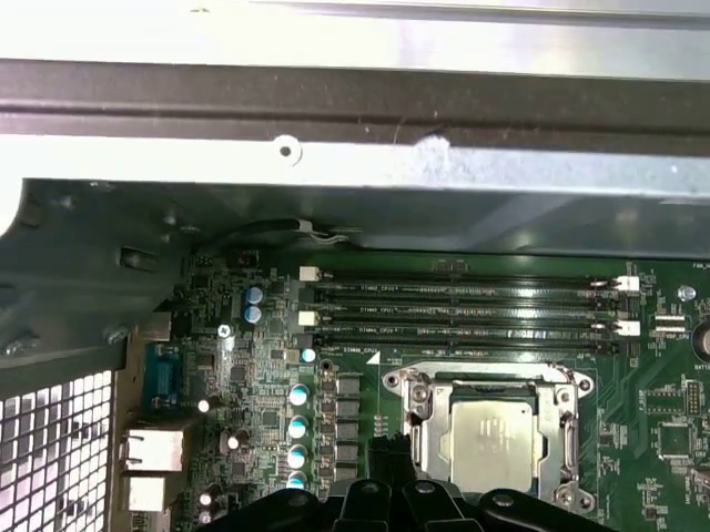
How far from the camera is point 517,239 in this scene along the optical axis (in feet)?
0.61

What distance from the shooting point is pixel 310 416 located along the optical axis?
0.693ft

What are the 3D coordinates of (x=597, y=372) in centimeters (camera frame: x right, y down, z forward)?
(12.0, 4.9, 21.4)

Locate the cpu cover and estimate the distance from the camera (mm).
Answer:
[488, 391], 210 mm

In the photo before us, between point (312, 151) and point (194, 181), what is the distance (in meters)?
0.02

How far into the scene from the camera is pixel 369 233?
7.32 inches

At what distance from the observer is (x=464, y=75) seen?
2.67 inches

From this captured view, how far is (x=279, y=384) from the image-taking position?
212mm

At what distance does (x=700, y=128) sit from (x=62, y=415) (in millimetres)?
183

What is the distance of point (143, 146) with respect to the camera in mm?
68

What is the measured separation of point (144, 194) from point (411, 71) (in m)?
0.08

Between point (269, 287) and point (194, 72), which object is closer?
point (194, 72)

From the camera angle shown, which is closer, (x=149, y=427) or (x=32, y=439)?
(x=32, y=439)

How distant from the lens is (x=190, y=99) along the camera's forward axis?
0.221ft

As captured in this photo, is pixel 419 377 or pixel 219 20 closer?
pixel 219 20

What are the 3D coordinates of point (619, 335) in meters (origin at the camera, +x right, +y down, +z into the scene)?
(0.123, 0.029, 0.201)

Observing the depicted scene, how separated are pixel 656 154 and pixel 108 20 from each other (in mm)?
89

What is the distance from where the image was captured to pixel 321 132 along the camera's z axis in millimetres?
68
